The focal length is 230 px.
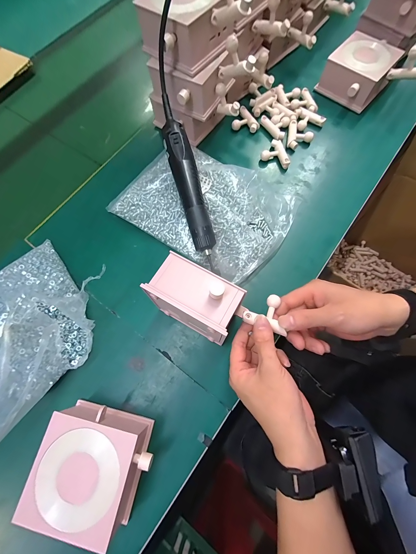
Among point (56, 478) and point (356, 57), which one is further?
point (356, 57)

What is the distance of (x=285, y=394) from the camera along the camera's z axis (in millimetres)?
249

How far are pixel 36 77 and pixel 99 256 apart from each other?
575 mm

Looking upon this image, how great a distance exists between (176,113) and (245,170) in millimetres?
170

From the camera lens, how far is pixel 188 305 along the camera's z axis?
25.5cm

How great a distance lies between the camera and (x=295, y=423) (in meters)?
0.24

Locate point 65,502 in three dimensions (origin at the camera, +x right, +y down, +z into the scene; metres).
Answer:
(-0.145, 0.230, 0.239)

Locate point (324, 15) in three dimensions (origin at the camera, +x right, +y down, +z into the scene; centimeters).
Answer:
(26.9, -60.2, 54.1)

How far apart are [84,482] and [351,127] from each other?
68.3cm

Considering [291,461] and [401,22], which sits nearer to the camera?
[291,461]

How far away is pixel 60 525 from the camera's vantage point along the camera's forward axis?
0.23 metres

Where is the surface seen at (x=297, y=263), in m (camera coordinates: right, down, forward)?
(0.143, -0.022, 0.374)

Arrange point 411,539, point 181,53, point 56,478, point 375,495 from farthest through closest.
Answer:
point 181,53 > point 56,478 > point 375,495 > point 411,539

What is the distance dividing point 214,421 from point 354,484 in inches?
6.20

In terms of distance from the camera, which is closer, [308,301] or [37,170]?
[308,301]

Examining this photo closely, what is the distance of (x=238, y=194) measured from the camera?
38.9cm

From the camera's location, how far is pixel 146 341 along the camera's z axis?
13.67 inches

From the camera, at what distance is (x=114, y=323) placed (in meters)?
0.36

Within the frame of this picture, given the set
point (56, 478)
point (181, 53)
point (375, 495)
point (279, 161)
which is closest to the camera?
point (375, 495)

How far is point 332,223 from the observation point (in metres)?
0.40

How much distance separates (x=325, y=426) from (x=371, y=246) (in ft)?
2.97

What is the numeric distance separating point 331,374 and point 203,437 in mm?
282

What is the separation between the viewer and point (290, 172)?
0.43 metres
